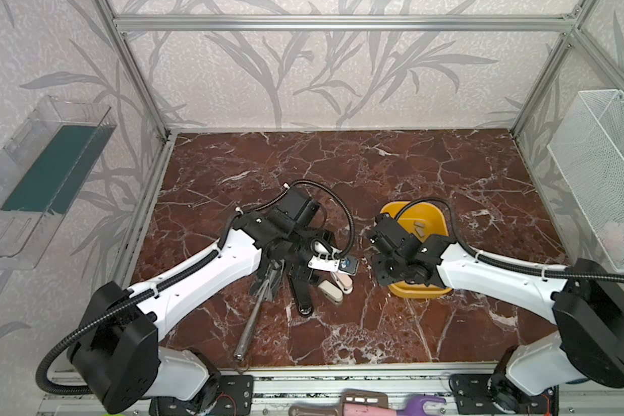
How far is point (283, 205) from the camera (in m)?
0.658
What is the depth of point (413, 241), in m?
0.690
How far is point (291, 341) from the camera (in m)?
0.826
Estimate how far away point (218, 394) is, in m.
0.748
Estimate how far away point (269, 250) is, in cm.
58.1
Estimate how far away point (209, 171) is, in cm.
113.5
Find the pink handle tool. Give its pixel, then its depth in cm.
(349, 410), 70.7 cm
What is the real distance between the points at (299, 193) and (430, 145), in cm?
67.9
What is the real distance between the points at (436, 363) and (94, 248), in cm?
84.9
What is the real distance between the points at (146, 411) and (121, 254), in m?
0.415
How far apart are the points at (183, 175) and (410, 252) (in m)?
0.744
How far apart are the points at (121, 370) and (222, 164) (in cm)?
78.4
